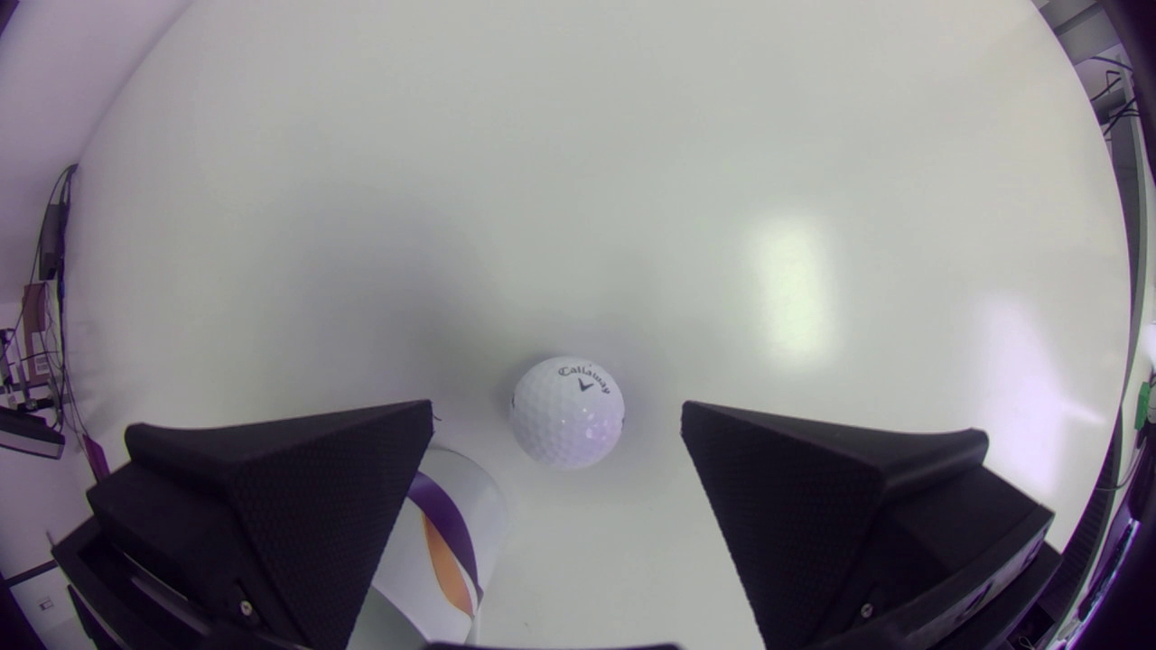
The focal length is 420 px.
camera range to the ball = 13.8 cm.
required jaw opening for the ball = 4.1 cm.
